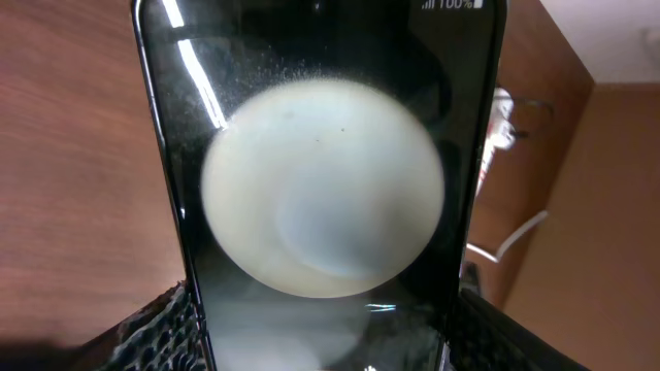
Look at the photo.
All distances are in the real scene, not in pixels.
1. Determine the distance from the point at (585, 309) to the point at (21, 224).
About 1041mm.
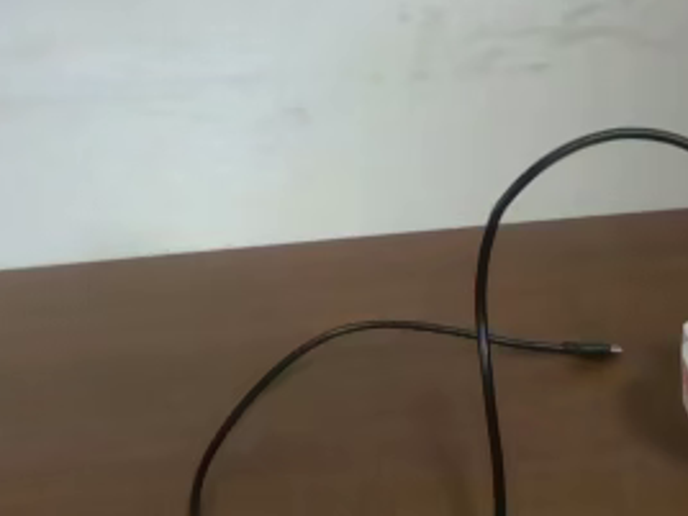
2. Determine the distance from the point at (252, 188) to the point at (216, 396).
About 208mm.
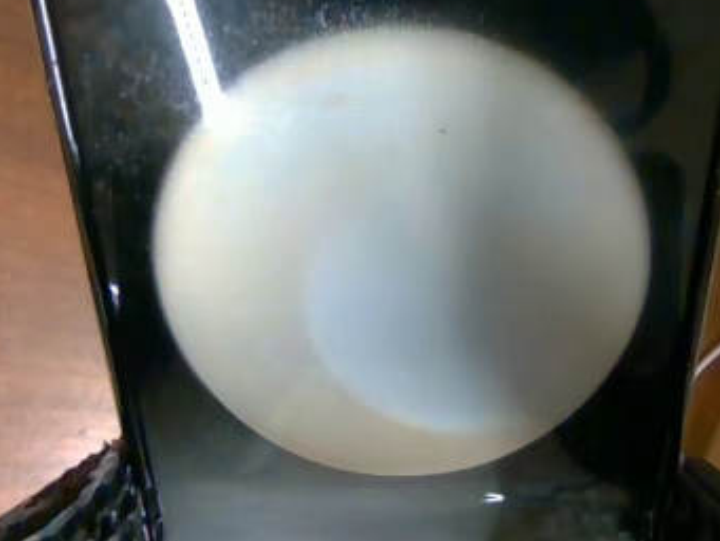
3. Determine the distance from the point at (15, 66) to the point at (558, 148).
About 325mm.
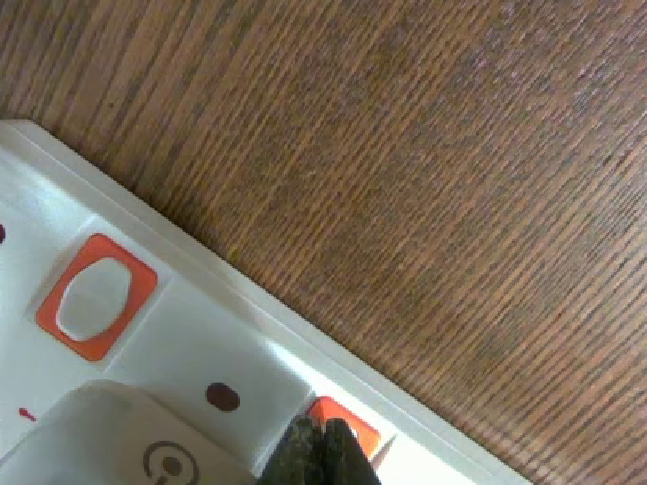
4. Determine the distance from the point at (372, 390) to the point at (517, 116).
About 63mm.
